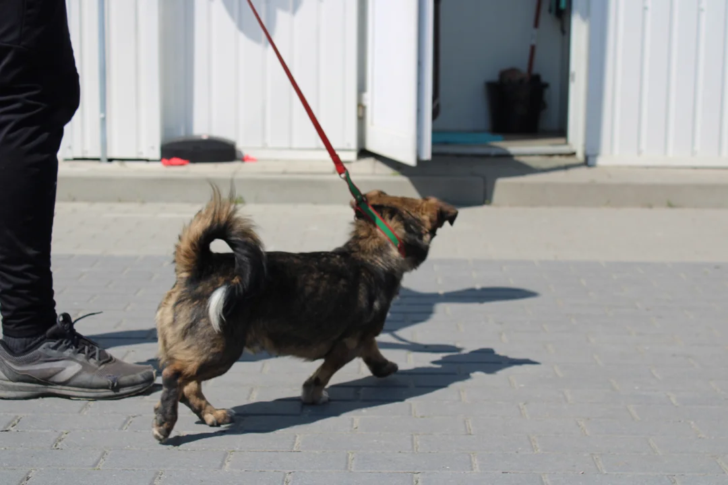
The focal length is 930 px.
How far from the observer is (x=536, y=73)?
12508 mm

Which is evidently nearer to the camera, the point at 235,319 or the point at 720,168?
the point at 235,319

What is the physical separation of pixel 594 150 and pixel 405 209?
18.7 ft

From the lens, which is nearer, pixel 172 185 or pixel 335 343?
pixel 335 343

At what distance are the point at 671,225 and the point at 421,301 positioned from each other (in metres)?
3.26

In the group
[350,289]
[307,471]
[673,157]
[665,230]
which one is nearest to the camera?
[307,471]

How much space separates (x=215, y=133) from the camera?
959 centimetres

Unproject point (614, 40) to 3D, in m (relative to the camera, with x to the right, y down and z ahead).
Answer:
(2.50, -2.02, 9.27)

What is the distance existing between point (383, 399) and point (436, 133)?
8.12m

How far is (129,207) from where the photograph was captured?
28.6ft

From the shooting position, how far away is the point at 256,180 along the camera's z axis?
8789 millimetres

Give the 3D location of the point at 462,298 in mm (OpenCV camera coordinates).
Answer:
(642, 364, 6090)

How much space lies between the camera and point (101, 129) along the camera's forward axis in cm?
930

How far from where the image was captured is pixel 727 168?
947cm

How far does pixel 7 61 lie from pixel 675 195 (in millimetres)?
6688

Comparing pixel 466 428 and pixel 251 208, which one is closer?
pixel 466 428

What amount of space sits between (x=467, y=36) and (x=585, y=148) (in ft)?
11.5

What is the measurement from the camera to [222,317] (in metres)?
3.61

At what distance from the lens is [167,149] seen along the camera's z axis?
9.38m

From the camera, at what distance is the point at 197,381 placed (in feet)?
12.3

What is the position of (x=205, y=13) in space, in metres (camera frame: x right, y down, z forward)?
(-1.58, -2.28, 9.28)

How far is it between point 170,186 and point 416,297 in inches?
142

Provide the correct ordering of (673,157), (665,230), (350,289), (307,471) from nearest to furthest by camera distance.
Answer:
(307,471), (350,289), (665,230), (673,157)
